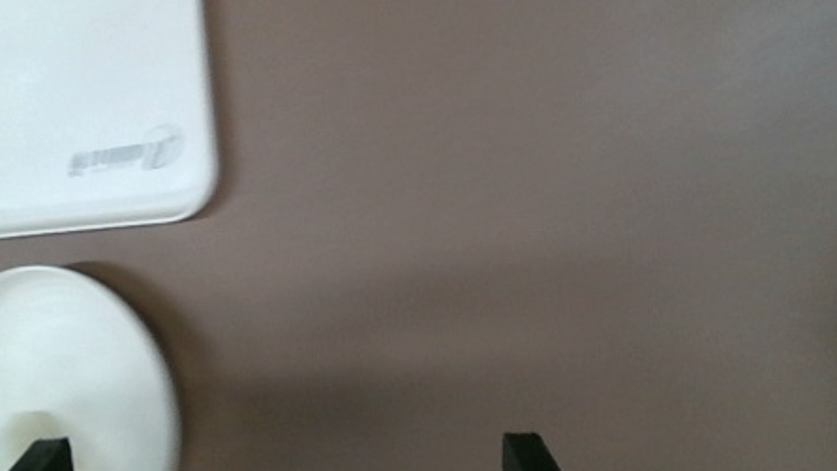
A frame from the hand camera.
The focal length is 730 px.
1. Euclidean distance, fingertips → the tray at pixel (30, 68)? In millimeters, please.
415 millimeters.
